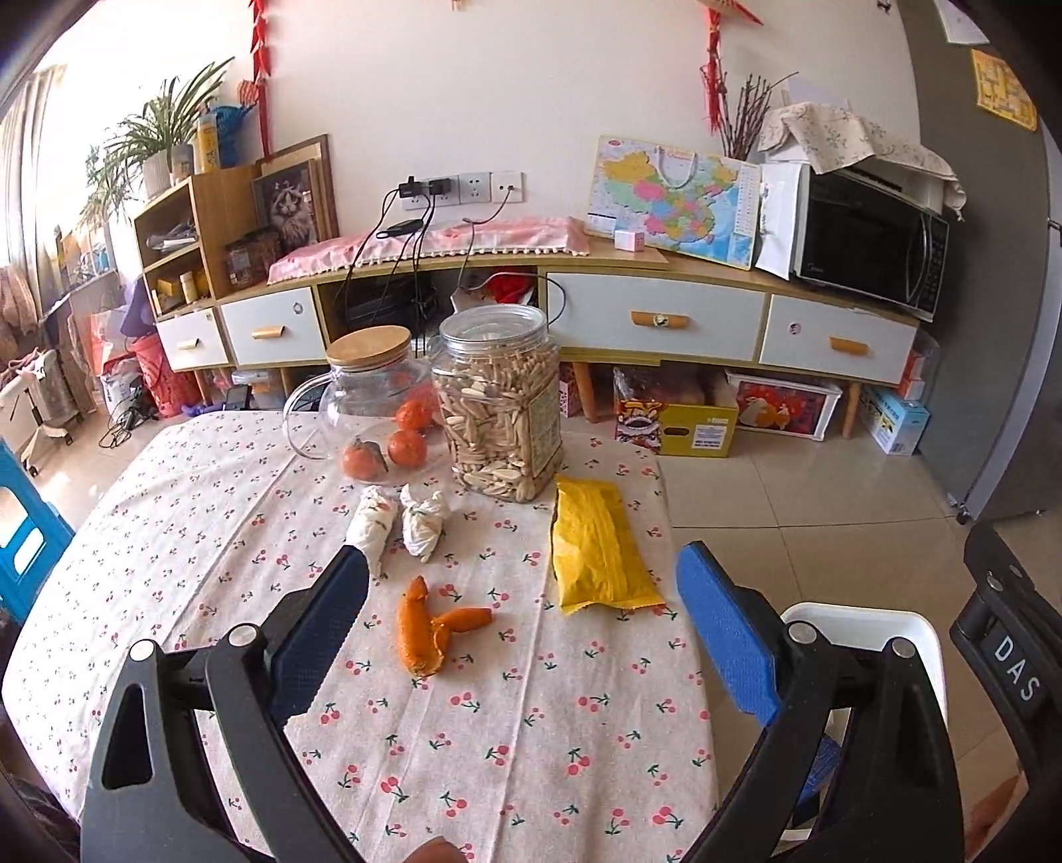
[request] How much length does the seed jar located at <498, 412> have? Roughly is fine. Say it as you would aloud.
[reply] Seventeen centimetres
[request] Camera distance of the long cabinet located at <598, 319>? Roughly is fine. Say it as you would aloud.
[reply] Eighty-three centimetres
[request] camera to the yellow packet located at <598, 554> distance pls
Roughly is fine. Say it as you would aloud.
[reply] Twenty-nine centimetres
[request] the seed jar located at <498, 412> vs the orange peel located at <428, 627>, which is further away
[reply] The seed jar
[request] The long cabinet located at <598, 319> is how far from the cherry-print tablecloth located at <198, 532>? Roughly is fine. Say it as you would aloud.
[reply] Seventy-nine centimetres
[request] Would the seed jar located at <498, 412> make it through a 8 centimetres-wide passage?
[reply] No
